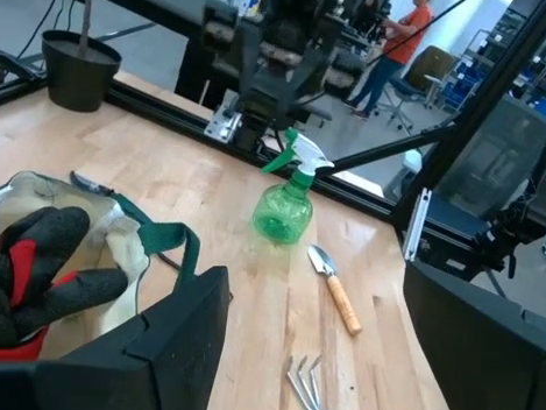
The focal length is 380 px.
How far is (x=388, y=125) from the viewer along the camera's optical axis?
500.8 centimetres

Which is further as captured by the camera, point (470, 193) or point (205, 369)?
point (470, 193)

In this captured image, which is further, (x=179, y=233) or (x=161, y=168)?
(x=161, y=168)

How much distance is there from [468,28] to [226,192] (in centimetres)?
540.4

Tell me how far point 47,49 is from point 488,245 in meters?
0.948

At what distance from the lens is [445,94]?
515.8 cm

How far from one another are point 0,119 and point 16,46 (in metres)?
2.837

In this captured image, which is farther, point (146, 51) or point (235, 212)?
point (146, 51)

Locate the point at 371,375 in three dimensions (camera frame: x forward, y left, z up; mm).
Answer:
(449, -120, -207)

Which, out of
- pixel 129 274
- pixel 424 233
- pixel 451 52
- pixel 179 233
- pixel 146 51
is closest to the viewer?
pixel 129 274

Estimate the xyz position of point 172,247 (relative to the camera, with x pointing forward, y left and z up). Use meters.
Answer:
(0.287, 0.076, -0.032)

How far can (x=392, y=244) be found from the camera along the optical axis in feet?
2.466

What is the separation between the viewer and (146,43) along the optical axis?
146.55 inches

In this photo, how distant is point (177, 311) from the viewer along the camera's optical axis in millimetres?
75

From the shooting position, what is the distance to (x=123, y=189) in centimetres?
54.4

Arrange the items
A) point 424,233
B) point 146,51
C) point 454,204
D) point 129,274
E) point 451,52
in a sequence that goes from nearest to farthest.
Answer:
point 129,274, point 424,233, point 454,204, point 146,51, point 451,52

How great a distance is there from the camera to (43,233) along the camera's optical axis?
23.4 centimetres

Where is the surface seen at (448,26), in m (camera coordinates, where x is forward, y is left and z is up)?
(4.852, -2.280, 2.318)

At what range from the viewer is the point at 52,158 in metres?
0.531

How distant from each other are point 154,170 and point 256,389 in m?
0.382

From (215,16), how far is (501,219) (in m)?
0.750

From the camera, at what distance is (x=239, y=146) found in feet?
2.523

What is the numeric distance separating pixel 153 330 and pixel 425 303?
2.55 inches
